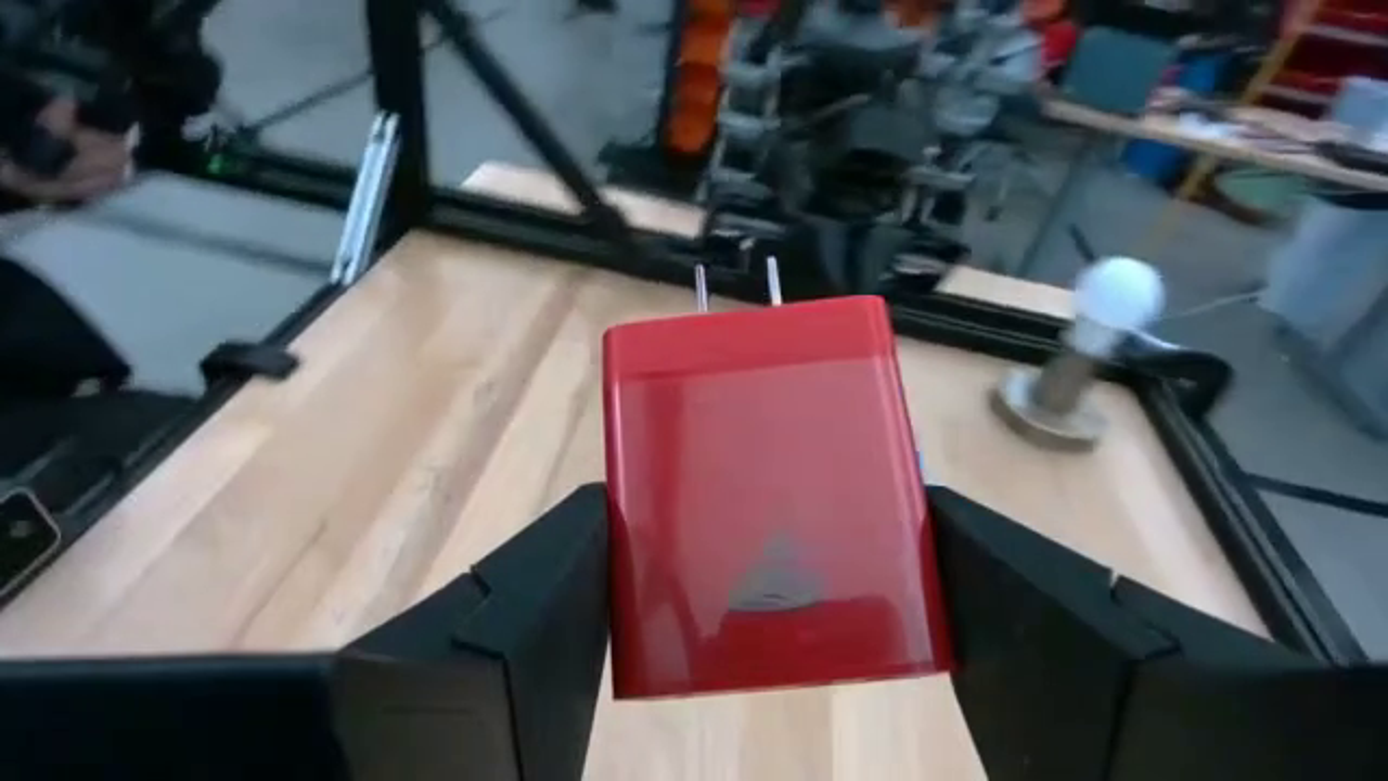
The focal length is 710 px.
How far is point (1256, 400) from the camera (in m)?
2.30
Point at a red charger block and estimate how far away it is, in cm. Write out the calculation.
Location: (770, 497)
Edges: (749, 312), (783, 685)
Apparent size = sqrt((783 - 749)**2 + (685 - 312)**2) = 375 px
Actual size ~ 5.4 cm
Distance = focal length * actual size / apparent size = 710 * 5.4 / 375 = 10.2 cm
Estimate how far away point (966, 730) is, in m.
0.38
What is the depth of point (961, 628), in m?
0.09
